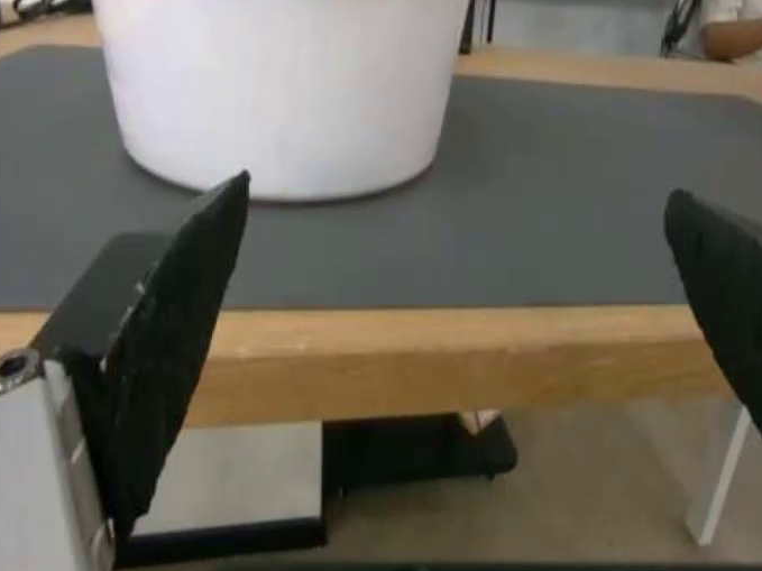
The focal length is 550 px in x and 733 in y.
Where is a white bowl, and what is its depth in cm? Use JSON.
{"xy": [292, 63], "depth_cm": 25.6}
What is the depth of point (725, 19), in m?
2.011
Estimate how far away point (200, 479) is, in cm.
101.3
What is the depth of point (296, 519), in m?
1.070
